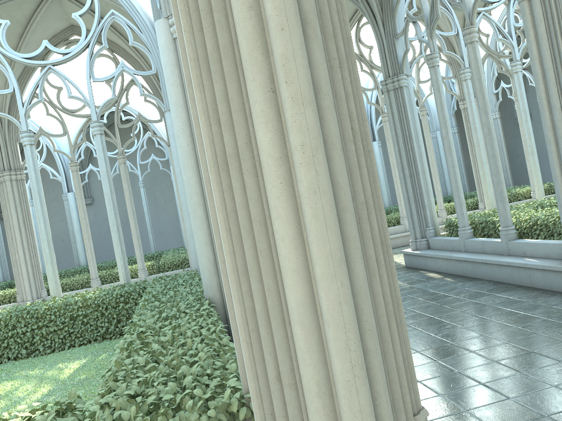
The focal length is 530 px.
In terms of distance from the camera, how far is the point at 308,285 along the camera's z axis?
6.47ft

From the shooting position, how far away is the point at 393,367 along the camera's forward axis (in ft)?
7.00

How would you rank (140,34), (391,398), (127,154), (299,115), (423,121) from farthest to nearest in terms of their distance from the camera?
(127,154) → (423,121) → (140,34) → (391,398) → (299,115)

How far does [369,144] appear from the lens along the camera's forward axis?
2.25m

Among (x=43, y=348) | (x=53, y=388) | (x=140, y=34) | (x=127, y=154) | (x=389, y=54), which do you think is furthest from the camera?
(x=127, y=154)

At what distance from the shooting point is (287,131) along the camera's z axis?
195 centimetres

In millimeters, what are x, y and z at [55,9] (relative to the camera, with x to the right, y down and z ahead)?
(-5665, -5053, 13136)

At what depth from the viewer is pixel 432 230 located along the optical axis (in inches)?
436

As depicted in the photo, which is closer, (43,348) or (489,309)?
(489,309)

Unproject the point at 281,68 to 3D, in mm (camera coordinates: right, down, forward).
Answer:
(3, -515, 1909)

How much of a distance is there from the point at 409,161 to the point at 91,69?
6674 millimetres

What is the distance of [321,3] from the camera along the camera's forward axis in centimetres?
213

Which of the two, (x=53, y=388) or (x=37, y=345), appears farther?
(x=37, y=345)

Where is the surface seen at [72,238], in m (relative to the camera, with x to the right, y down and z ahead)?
(-8.81, 1.20, 22.29)

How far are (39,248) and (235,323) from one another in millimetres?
21915

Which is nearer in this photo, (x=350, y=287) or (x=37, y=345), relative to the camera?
(x=350, y=287)

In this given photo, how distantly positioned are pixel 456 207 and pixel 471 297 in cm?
252

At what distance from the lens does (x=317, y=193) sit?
1900mm

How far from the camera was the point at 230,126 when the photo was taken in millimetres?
2069

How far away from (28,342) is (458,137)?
2133cm

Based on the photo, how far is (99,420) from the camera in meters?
2.63

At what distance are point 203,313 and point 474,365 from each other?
2.55 m

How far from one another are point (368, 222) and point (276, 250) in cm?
42
